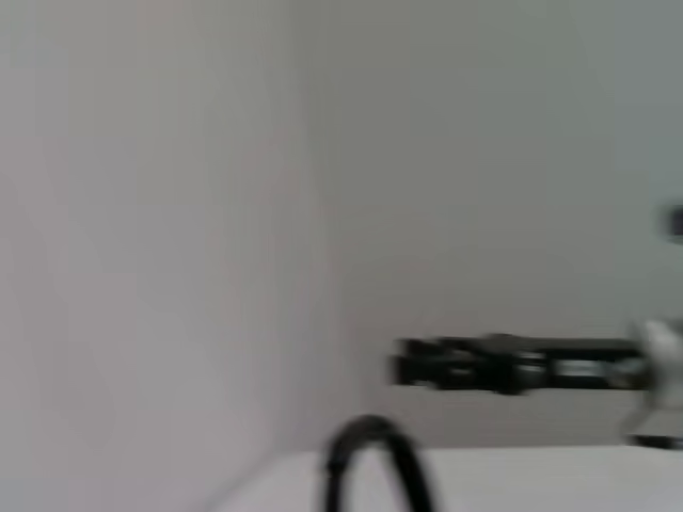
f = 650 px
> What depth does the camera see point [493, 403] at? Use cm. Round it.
92
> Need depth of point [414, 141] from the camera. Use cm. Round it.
93
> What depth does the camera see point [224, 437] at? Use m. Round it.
0.71
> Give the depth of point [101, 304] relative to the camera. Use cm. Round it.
57
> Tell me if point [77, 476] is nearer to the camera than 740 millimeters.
yes
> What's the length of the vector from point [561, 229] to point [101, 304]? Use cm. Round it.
61
